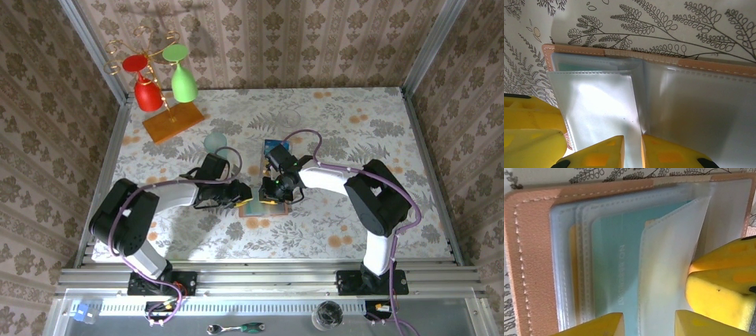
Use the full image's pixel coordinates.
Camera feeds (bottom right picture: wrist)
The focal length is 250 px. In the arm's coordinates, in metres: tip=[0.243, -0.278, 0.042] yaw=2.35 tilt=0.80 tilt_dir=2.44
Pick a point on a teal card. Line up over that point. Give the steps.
Teal card: pixel (621, 257)
Going straight down, the gripper lands at: (621, 303)
Offset right in the image ≈ 0.003 m
Offset up in the image ≈ 0.021 m
Image right, in the arm's axes = (cos(yaw), sin(yaw)) = (cos(2.35), sin(2.35)) = (-0.703, 0.711)
Image up, in the arm's axes = (-sin(yaw), cos(yaw)) = (-0.711, -0.703)
Move = offset right × image right + offset up × image up = 0.003 × (-0.703, 0.711) + 0.021 × (-0.711, -0.703) = (-0.017, -0.013) m
Target = tip + move = (0.243, -0.278) + (-0.017, -0.013) = (0.226, -0.291) m
Distance to move = √((-0.017)² + (-0.013)²) = 0.021 m
Lined up to begin with (within 0.02 m)? 0.021 ≥ 0.02, so no
